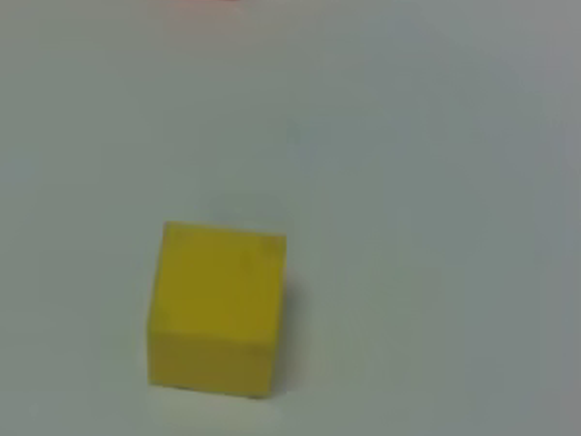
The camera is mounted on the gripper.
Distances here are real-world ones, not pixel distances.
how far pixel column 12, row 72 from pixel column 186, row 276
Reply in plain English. The distance of pixel column 12, row 72 from pixel column 186, row 276 is about 14.7 cm.
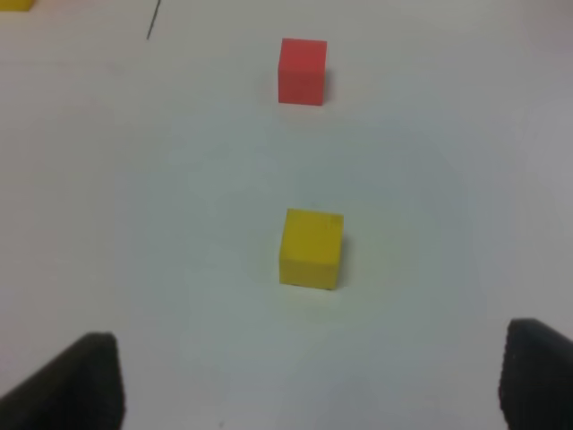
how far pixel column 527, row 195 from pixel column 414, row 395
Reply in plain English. The distance of pixel column 527, row 195 from pixel column 414, row 395 is about 19.1 cm.
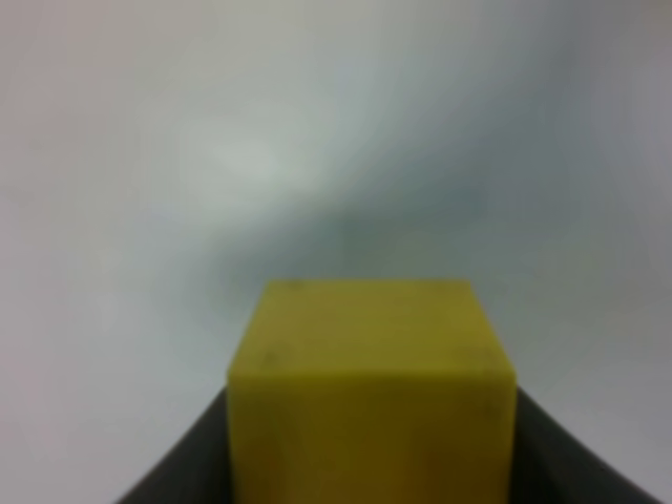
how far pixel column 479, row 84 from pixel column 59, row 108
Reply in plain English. The distance of pixel column 479, row 84 from pixel column 59, row 108 is about 10.7 cm.
